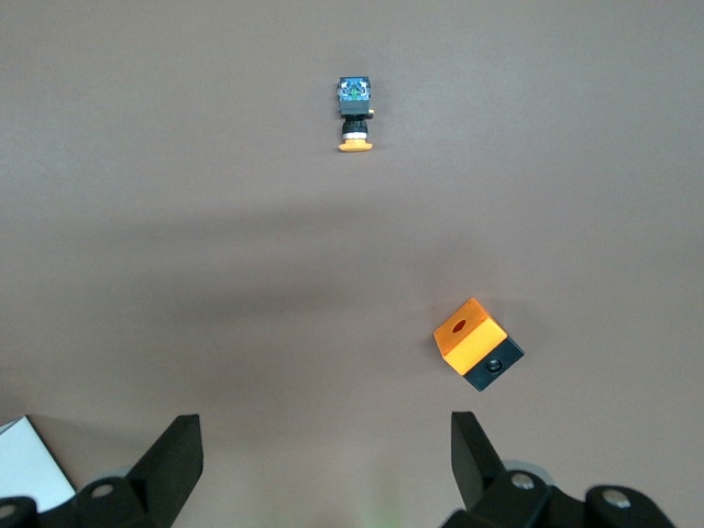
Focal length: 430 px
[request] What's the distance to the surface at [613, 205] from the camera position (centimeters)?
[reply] 51.7 cm
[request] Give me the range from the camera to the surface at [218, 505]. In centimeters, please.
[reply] 64.0 cm
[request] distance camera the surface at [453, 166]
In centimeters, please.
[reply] 51.0 cm
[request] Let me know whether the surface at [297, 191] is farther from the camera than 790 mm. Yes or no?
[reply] no
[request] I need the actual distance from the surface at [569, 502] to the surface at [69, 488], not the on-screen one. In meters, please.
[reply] 0.744 m
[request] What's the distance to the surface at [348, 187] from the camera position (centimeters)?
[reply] 51.8 cm
